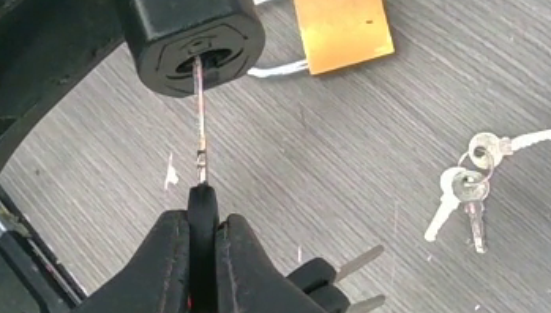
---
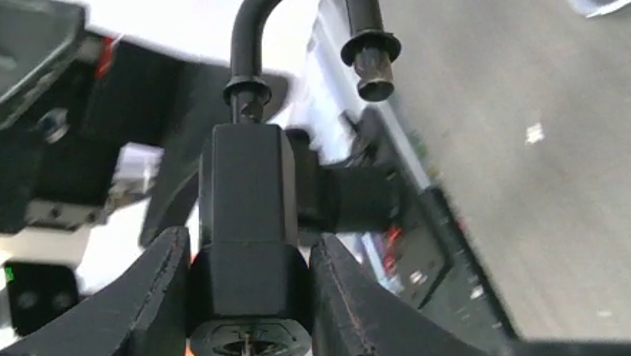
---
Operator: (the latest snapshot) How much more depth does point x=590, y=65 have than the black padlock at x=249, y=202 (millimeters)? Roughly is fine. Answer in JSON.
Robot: {"result_mm": 214}
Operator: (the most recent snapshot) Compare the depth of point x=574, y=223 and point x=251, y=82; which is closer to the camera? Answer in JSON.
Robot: {"result": "point x=251, y=82"}
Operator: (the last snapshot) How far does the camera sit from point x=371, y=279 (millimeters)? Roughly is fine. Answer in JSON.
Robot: {"result_mm": 106}
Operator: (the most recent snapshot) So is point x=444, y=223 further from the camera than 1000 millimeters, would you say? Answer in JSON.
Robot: {"result": false}
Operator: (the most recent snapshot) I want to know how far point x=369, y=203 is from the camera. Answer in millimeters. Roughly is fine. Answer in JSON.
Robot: {"result_mm": 531}
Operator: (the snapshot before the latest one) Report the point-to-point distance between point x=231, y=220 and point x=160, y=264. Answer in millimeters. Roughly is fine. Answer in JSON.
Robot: {"result_mm": 32}
